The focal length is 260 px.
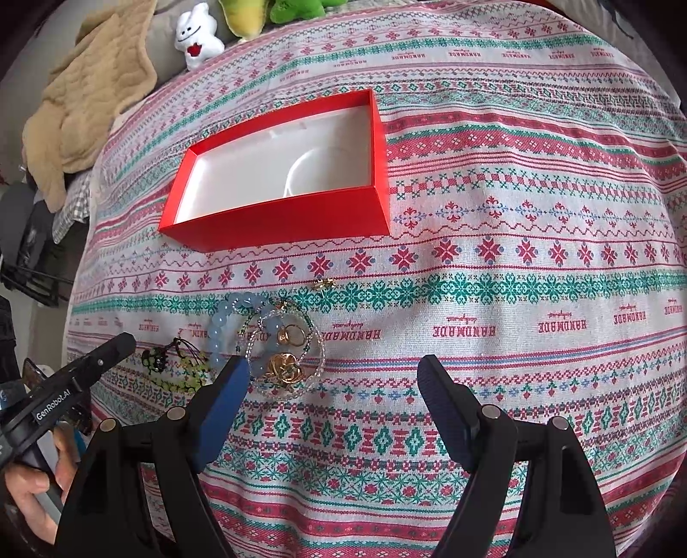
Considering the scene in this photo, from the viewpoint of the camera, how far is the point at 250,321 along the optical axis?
19.6 centimetres

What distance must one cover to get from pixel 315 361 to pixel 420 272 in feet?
0.299

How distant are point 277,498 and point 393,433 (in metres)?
0.103

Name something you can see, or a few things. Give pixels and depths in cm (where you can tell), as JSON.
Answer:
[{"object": "beige blanket", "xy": [86, 94]}, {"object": "black cord", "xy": [180, 365]}, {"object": "small gold earring", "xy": [324, 283], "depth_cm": 18.4}, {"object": "pale blue bead bracelet", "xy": [219, 326]}, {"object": "patterned cloth", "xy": [515, 257], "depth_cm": 14.4}]

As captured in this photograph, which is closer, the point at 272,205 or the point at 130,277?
the point at 272,205

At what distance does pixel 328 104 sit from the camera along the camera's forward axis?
16.8 centimetres

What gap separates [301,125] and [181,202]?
12.9 centimetres

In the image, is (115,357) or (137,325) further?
(137,325)

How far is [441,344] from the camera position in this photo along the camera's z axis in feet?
0.488

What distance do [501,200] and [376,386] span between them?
0.514ft

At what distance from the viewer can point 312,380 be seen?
0.171 meters

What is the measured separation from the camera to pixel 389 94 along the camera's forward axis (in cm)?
21.2

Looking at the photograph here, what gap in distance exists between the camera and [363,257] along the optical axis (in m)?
0.183

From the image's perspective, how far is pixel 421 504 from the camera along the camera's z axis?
115mm

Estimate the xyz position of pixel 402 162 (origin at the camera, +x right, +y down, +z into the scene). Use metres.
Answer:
(0.056, -0.107, 0.199)

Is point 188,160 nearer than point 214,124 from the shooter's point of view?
Yes

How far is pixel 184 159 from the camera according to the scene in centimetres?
20.6

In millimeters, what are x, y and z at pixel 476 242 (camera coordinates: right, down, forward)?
(93, -31, 154)
